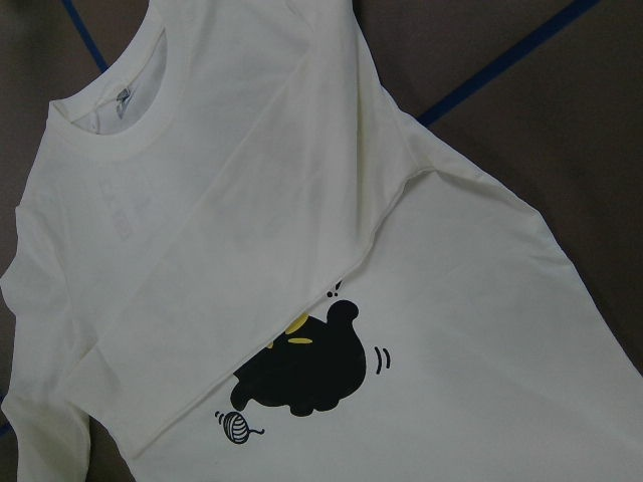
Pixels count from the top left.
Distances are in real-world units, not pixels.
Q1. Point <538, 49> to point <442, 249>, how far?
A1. 149mm

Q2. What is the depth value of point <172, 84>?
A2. 429mm

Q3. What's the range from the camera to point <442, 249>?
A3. 345mm

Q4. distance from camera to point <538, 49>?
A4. 307mm

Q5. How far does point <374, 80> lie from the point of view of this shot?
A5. 351mm

